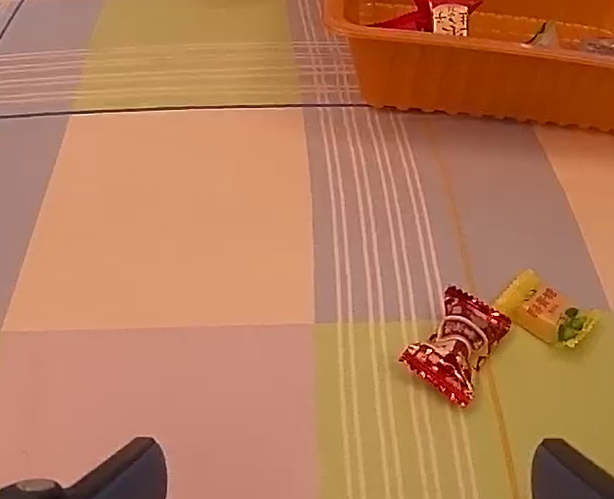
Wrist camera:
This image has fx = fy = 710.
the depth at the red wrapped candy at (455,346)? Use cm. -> 29.1 cm
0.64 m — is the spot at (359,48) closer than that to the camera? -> Yep
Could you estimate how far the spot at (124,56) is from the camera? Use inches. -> 18.7 in
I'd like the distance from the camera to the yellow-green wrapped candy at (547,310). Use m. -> 0.312 m
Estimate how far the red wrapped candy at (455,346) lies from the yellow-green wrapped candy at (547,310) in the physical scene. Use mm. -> 54 mm
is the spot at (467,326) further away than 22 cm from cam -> Yep
